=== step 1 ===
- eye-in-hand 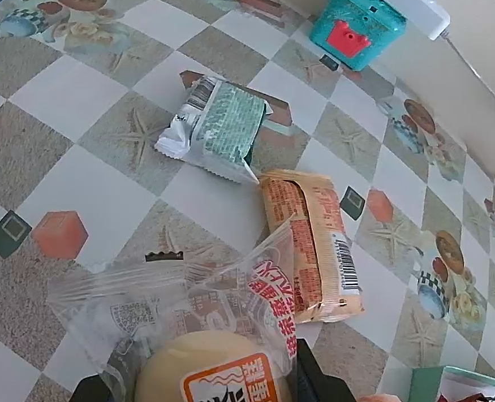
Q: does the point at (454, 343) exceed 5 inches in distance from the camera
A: Yes
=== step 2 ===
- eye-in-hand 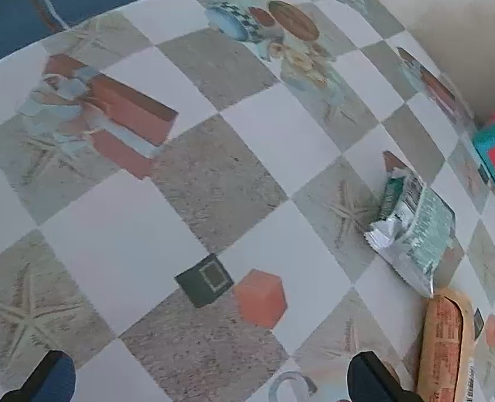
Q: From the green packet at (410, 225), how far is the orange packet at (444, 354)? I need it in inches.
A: 3.5
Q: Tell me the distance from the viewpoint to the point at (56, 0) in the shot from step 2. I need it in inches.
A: 7.8
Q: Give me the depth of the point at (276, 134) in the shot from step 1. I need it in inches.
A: 10.6
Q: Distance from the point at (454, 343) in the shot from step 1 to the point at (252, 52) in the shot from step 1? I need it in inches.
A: 12.9
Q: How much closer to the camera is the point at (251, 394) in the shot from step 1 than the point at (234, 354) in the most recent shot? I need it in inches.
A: 2.9
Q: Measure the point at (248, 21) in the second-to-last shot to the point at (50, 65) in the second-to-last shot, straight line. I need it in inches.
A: 8.0
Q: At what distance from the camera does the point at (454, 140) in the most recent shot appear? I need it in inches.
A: 12.6
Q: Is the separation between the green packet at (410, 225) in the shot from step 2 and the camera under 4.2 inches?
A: No
